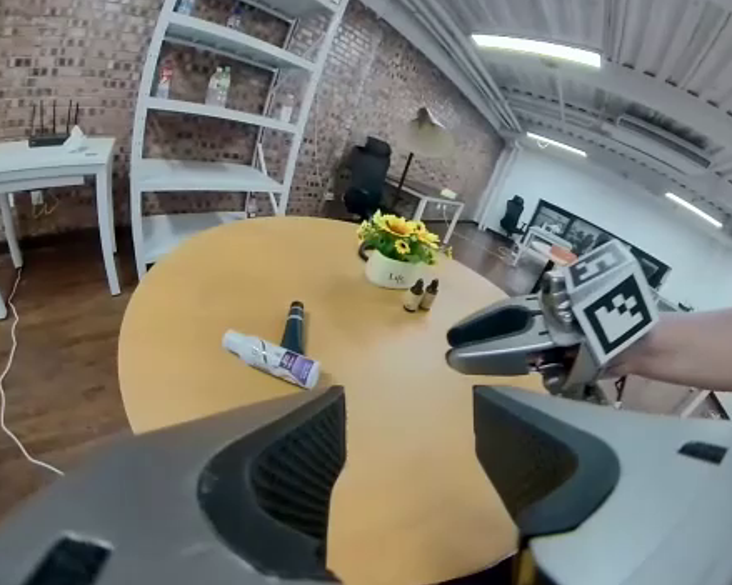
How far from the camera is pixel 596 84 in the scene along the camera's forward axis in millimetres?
1384

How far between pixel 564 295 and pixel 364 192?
2.340m

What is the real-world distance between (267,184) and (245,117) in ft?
1.613

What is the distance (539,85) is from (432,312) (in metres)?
4.517

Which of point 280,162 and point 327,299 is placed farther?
point 280,162

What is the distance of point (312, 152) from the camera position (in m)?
2.307

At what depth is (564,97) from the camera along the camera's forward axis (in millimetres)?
2415

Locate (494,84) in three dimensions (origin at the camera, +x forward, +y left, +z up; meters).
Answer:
(2.603, -1.782, 3.045)

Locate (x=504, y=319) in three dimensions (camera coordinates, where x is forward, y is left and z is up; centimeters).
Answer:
(25.4, -15.3, -3.3)

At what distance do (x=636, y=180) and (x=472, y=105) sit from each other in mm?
3714

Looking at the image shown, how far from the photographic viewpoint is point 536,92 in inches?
110.01

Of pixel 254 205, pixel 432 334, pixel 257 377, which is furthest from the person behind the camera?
pixel 254 205

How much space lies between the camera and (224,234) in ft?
2.076

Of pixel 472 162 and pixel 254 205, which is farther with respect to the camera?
pixel 472 162

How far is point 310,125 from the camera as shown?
6.919 feet

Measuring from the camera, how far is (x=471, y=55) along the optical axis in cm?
209.3

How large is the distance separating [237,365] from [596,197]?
634.4 cm

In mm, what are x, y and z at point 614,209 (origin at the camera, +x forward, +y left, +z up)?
(3492, -5117, 1619)

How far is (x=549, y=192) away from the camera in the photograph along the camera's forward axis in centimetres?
436.6

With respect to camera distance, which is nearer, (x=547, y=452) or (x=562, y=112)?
(x=547, y=452)

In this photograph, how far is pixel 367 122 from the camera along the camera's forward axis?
8.075 ft

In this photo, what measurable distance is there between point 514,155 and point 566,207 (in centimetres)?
173.0

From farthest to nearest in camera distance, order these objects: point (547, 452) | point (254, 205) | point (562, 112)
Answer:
1. point (562, 112)
2. point (254, 205)
3. point (547, 452)
